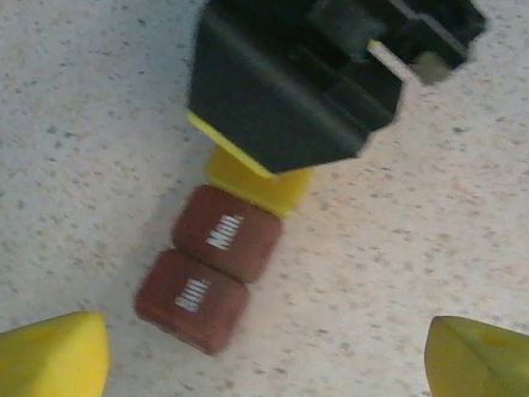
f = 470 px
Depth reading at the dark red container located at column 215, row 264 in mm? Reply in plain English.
178 mm.
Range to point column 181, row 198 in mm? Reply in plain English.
Approximately 209 mm.
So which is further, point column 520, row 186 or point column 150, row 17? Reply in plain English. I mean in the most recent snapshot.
Point column 150, row 17 is farther.
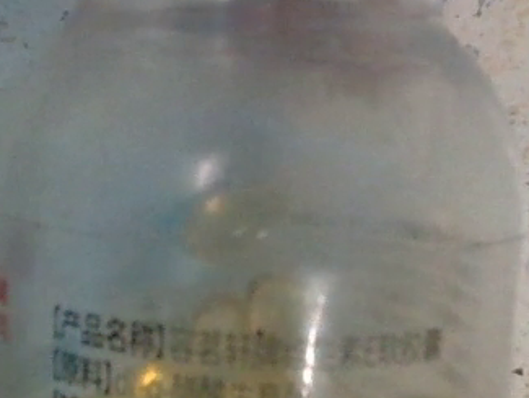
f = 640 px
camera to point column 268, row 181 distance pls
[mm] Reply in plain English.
47 mm from the camera.
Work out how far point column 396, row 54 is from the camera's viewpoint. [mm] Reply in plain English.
It's 54 mm away.
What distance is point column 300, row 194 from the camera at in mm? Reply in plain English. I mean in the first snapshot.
188 mm.
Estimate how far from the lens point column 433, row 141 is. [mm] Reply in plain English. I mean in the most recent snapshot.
Roughly 53 mm.
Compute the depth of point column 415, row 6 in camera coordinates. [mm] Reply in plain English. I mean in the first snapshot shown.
Close to 112 mm.
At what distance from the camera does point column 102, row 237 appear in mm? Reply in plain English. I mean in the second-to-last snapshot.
Depth: 206 mm.
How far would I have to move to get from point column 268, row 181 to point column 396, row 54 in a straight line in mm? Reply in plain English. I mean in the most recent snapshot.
Just about 17 mm.
